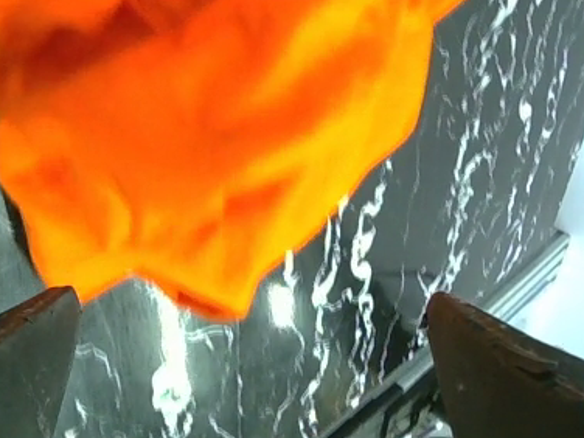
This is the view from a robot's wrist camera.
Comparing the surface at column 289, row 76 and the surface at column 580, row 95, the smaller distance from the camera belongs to the surface at column 289, row 76.
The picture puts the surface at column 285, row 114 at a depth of 221 mm.
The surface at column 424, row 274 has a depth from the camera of 540 mm.
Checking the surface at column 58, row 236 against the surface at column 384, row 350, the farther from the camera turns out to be the surface at column 384, row 350.
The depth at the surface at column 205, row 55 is 200 mm.
